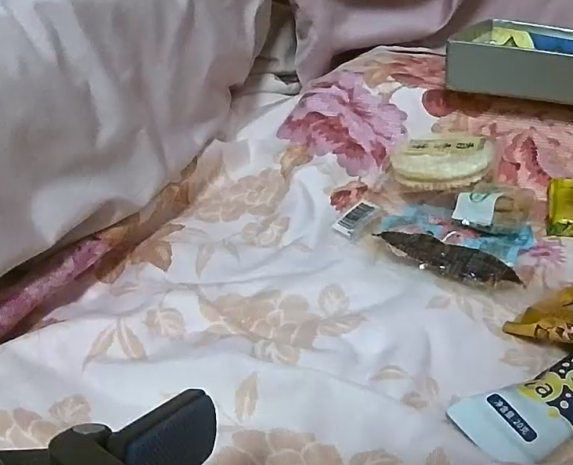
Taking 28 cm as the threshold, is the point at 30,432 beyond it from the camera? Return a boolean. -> false
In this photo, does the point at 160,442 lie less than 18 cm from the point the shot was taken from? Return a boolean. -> true
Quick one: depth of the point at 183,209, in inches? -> The depth is 16.5 in.
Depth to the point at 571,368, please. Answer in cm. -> Close to 24.0 cm.
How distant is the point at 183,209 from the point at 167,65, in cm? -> Estimated: 10.3 cm.
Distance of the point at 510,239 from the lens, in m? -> The point at 510,239 sits about 0.343 m away.
